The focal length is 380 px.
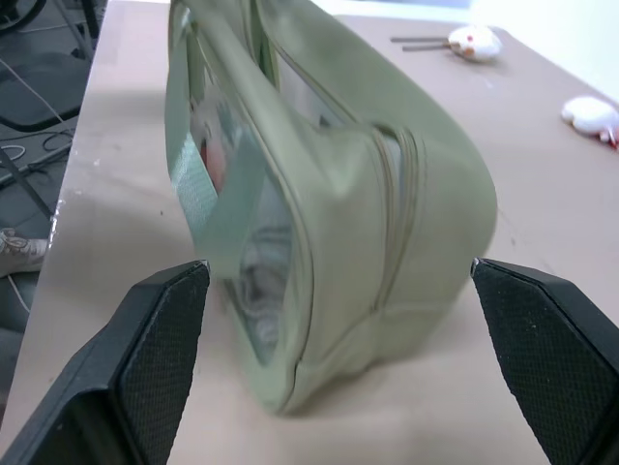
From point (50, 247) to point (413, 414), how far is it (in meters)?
0.26

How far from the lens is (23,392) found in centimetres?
19.6

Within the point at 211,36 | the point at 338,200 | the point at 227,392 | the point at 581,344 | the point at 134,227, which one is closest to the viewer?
the point at 581,344

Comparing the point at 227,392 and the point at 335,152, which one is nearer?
the point at 335,152

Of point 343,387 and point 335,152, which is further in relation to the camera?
point 343,387

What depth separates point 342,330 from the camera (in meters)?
0.15

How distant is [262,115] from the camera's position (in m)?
0.12

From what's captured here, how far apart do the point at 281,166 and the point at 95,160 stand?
27.8 cm

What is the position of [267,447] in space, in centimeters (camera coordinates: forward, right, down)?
(19.1, -1.8, 10.7)

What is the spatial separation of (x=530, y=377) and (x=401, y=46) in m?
0.65

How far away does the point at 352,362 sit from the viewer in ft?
0.62

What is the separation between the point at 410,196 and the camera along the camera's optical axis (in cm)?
14.0

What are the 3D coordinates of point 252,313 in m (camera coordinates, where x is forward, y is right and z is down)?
(0.193, -0.026, 0.040)

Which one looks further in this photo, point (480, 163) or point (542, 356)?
point (480, 163)

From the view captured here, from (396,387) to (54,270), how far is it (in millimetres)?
227

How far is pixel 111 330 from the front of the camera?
6.5cm

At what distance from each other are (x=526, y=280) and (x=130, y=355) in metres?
0.08

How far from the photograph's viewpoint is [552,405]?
70 mm

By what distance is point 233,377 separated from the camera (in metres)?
0.21

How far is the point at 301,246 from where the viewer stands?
12.6 cm

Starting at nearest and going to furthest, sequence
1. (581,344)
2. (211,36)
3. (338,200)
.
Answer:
(581,344), (338,200), (211,36)

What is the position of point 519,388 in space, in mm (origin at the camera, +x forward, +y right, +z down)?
(80, 46, 33)

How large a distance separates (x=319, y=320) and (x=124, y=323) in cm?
8.5
